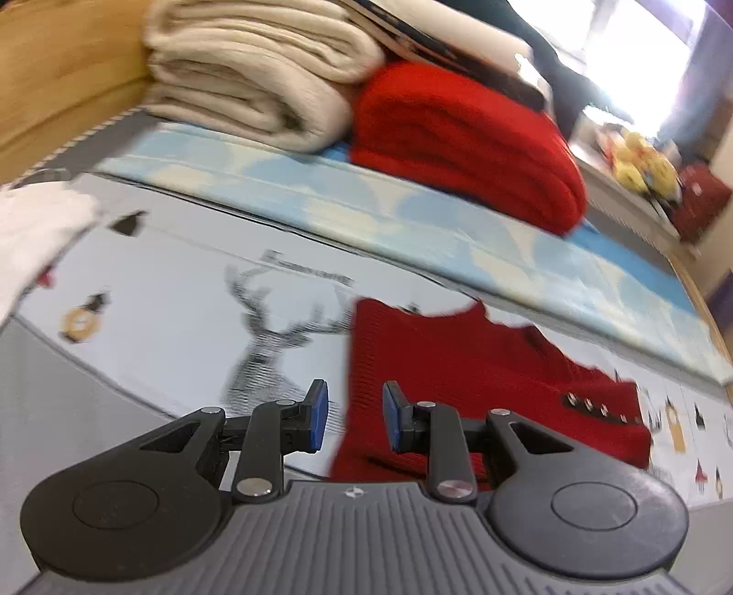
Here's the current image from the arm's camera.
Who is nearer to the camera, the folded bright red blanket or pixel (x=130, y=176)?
pixel (x=130, y=176)
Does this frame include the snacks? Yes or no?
no
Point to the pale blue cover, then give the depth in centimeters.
(x=412, y=228), 57.0 centimetres
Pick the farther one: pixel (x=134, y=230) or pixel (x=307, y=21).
pixel (x=307, y=21)
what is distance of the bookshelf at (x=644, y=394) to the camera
I don't see any bookshelf in this image.
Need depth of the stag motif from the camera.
roughly 36.6 centimetres
